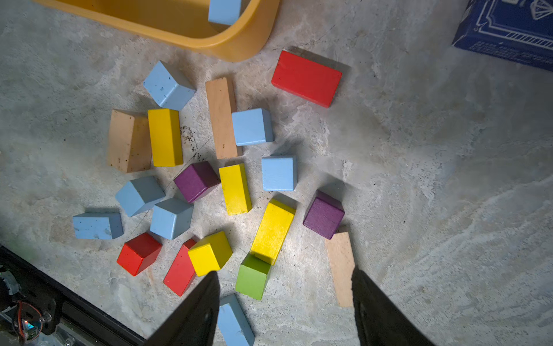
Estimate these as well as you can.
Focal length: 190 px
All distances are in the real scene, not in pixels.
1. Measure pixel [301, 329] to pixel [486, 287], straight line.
193 millimeters.
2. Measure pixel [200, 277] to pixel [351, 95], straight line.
266 millimeters.
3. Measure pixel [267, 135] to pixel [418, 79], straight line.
144 millimeters.
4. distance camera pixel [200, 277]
248 millimeters.
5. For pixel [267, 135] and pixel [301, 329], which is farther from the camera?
Pixel [301, 329].
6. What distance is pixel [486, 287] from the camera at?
187 millimeters.
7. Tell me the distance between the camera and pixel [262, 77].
201 millimeters.
